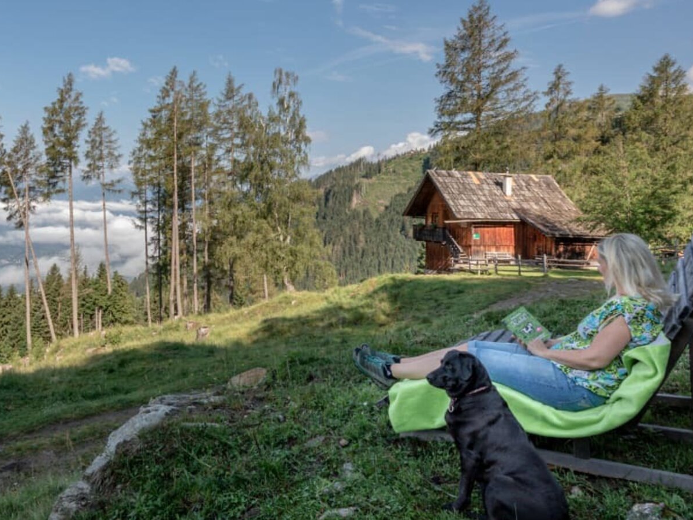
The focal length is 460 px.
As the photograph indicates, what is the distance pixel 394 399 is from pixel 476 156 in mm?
31191

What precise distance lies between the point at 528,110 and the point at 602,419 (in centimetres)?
3241

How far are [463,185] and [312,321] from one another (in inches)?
587

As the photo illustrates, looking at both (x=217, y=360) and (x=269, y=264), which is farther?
(x=269, y=264)

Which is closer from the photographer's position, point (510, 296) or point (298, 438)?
point (298, 438)

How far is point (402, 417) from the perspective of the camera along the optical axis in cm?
377

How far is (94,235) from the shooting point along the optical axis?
4258 cm

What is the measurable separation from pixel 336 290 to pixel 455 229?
9.54 meters

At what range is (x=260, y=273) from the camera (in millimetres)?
28874

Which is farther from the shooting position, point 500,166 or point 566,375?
point 500,166

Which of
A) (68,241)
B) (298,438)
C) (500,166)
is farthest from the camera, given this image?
(500,166)

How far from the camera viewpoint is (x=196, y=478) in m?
3.22

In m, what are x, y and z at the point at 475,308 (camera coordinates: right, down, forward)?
(4.02, 1.51, 14.68)

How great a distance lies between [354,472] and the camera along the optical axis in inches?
132

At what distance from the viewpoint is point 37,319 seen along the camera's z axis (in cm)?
5209

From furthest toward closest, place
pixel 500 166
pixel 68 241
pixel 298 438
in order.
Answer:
pixel 500 166 → pixel 68 241 → pixel 298 438

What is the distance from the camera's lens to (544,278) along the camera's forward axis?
1933cm

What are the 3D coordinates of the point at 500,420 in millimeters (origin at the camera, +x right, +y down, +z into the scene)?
(850, 892, 2602)

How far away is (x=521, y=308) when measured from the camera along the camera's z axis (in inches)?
156

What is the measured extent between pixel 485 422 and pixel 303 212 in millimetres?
27295

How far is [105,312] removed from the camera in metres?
48.2

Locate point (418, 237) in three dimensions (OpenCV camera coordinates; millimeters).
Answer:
(4802, -1507, 31420)

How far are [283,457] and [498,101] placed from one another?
106ft
